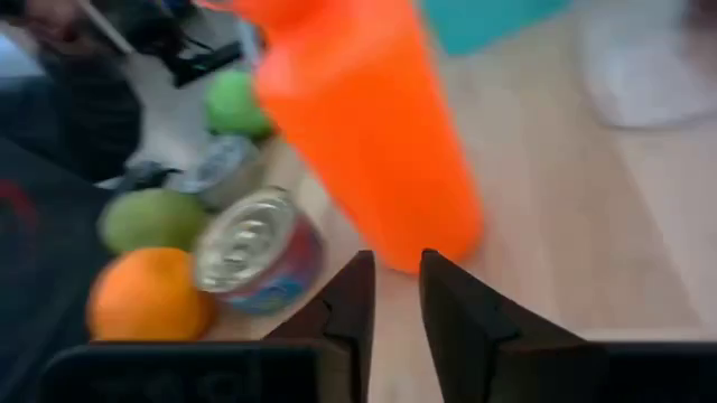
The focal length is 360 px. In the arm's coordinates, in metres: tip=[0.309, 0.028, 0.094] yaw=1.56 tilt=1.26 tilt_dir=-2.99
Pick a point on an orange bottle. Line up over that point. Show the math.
Orange bottle: pixel (347, 83)
Where the gripper would land: (473, 385)
Gap right in the picture ~ 0.000 m
Gap up in the picture ~ 0.060 m
Picture right, in the arm's axes = (cos(yaw), sin(yaw)) = (cos(1.56), sin(1.56)) = (0.011, 1.000)
Picture up, in the arm's axes = (-sin(yaw), cos(yaw)) = (-1.000, 0.011)
Move = gap right * picture right + gap up * picture up = 0.000 * (0.011, 1.000) + 0.060 * (-1.000, 0.011) = (-0.060, 0.001) m
Target = tip + move = (0.309, 0.028) + (-0.060, 0.001) = (0.249, 0.029) m
Distance to move = sqrt((-0.060)**2 + 0.001**2) = 0.060 m
Lined up to begin with (within 0.02 m)? 0.060 >= 0.02, so no
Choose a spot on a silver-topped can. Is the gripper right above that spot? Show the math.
Silver-topped can: pixel (260, 245)
Where the gripper would land: (473, 385)
Gap right in the picture ~ -0.108 m
Gap up in the picture ~ 0.092 m
Picture right, in the arm's axes = (cos(yaw), sin(yaw)) = (cos(1.56), sin(1.56)) = (0.011, 1.000)
Picture up, in the arm's axes = (-sin(yaw), cos(yaw)) = (-1.000, 0.011)
Move = gap right * picture right + gap up * picture up = -0.108 * (0.011, 1.000) + 0.092 * (-1.000, 0.011) = (-0.093, -0.107) m
Target = tip + move = (0.309, 0.028) + (-0.093, -0.107) = (0.216, -0.079) m
Distance to move = sqrt((-0.093)**2 + (-0.107)**2) = 0.142 m
Lined up (within 0.02 m)? 0.142 >= 0.02, so no
